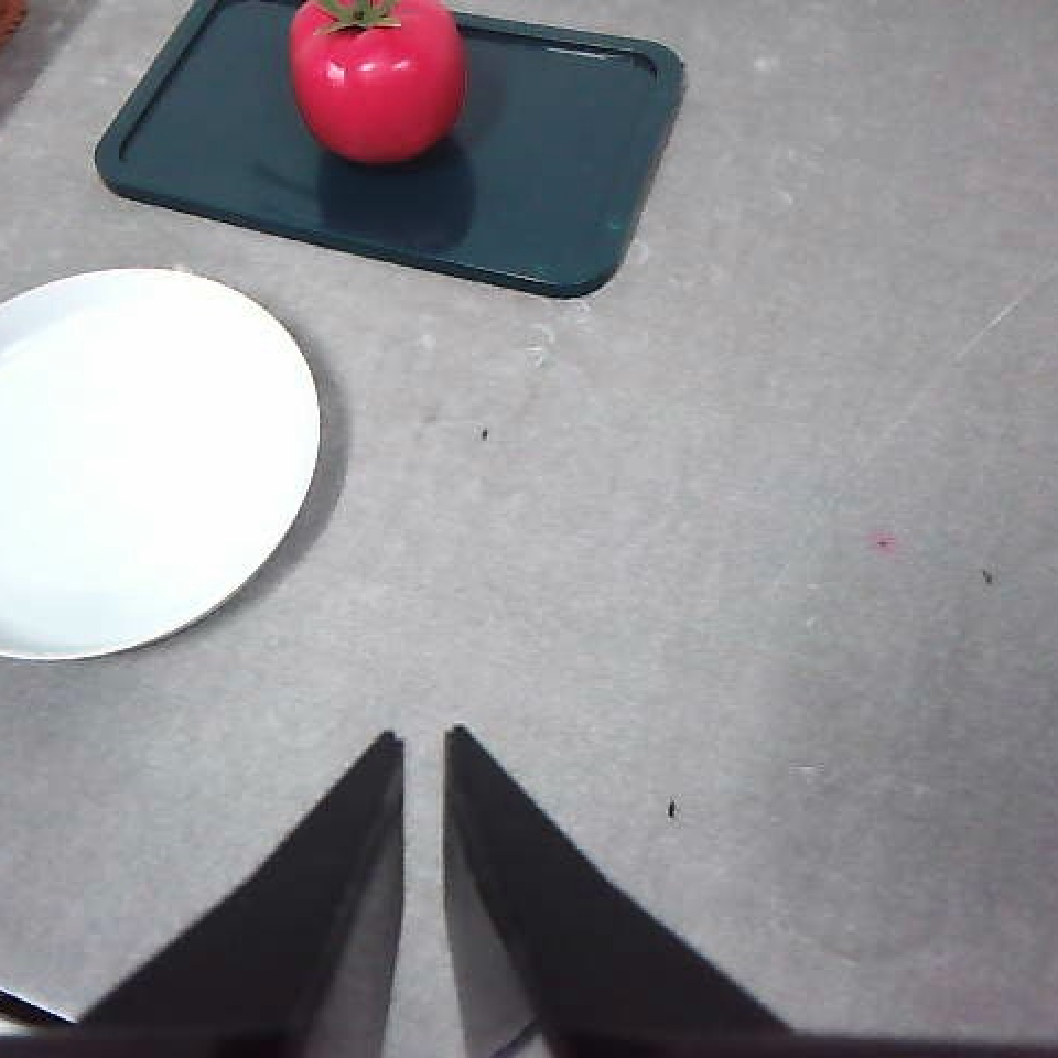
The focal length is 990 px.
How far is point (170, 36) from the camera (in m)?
0.545
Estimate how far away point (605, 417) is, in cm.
41.5
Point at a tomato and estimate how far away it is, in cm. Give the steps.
Location: (380, 65)
Edges: (292, 81), (466, 81)
Size in pixels = 466 - 292 = 174 px
Real size ~ 7.9 cm
Depth = focal length * real size / size in pixels = 990 * 7.9 / 174 = 44.9 cm
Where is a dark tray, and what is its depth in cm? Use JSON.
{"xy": [525, 199], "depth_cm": 46.9}
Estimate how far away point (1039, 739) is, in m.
0.339
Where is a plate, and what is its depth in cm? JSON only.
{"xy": [95, 463], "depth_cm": 42.0}
